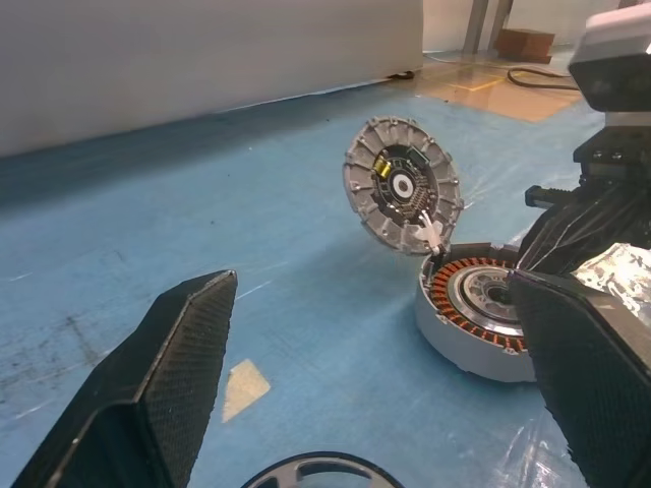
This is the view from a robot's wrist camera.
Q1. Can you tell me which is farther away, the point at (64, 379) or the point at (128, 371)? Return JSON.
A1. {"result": "point at (64, 379)"}

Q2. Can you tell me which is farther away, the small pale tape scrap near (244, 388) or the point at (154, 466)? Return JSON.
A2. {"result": "small pale tape scrap near (244, 388)"}

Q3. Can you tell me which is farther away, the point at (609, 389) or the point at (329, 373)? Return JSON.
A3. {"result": "point at (329, 373)"}

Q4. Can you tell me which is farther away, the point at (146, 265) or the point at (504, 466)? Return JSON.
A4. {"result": "point at (146, 265)"}

